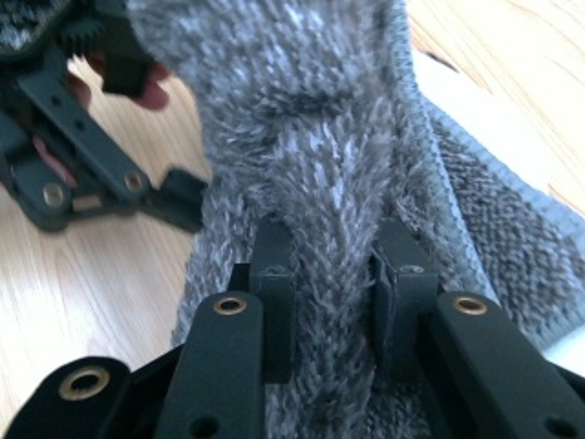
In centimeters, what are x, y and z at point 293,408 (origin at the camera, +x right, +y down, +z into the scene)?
(0.0, 4.1, 8.7)

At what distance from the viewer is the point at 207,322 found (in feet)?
0.214

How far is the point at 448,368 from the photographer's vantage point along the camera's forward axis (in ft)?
0.203

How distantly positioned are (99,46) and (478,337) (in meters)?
0.158

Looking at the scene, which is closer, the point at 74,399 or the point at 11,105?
the point at 74,399

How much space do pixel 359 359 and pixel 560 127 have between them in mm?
231

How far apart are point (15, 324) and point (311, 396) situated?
0.218 m

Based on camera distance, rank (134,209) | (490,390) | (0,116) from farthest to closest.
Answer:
(134,209) → (0,116) → (490,390)

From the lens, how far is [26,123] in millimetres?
124

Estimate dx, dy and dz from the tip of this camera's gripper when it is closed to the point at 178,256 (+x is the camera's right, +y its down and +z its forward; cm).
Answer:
(-7.6, 1.5, 12.0)

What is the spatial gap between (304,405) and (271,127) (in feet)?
0.202

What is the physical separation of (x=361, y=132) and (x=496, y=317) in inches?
1.76

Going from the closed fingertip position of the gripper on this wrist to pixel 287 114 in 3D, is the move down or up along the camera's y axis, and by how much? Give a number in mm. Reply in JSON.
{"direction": "up", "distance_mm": 30}

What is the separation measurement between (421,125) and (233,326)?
7.9 cm

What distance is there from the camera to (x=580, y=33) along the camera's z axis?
0.258 metres

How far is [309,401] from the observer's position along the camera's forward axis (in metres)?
0.086

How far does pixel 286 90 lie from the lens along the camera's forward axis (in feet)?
0.274

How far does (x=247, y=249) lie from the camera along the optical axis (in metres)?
0.100

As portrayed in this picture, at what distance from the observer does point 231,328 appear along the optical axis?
64 millimetres

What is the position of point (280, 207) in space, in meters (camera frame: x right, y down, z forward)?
(-0.003, -0.003, 0.093)

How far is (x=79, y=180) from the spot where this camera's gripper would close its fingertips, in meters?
0.079

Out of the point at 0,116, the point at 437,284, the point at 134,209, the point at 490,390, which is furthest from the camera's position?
the point at 134,209

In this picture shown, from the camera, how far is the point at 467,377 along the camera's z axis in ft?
0.184

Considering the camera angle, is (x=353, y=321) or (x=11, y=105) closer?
(x=353, y=321)

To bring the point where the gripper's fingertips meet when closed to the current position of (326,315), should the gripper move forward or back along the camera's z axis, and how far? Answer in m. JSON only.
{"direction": "back", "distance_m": 0.029}

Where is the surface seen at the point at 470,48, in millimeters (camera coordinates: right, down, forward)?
(118, -113, 260)

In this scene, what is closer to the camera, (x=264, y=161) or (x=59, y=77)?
(x=264, y=161)
